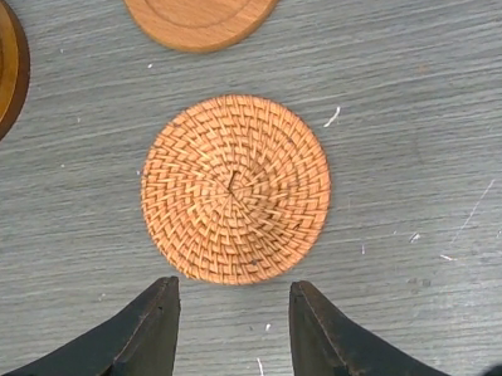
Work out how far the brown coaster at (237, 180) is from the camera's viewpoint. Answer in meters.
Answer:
It's roughly 0.253m from the lens.
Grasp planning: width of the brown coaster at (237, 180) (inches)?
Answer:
Best guess: 3.8in.
